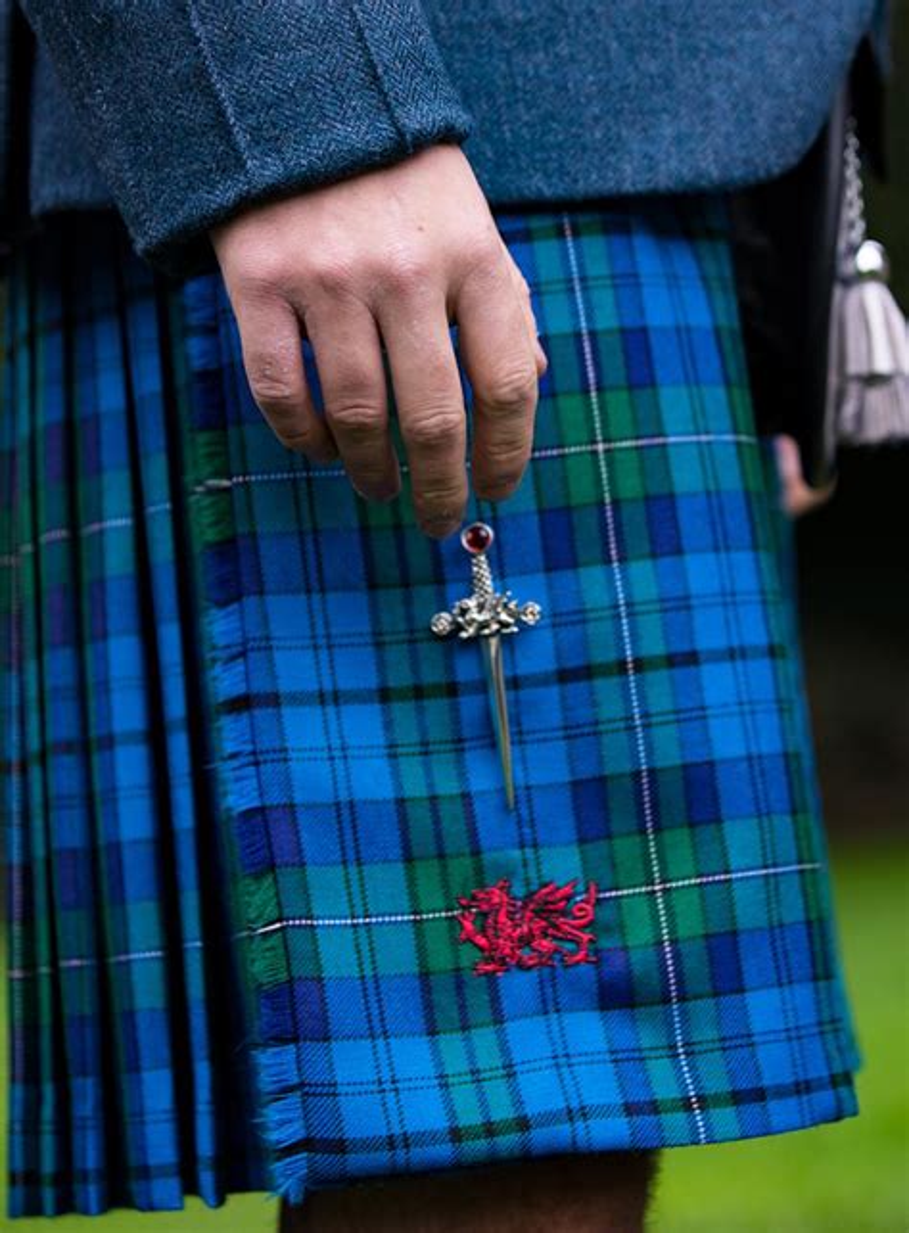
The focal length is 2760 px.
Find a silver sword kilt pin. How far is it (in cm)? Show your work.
Location: (488, 629)
Edges: (472, 522), (511, 806)
Size in pixels = √((511 − 472)² + (806 − 522)²) = 287 px
True size ≈ 10.0 cm
Distance = focal length × true size ÷ size in pixels = 2760 × 10.0 ÷ 287 = 96.2 cm
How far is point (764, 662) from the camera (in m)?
1.004
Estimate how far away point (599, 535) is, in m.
0.984
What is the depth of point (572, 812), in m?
0.964
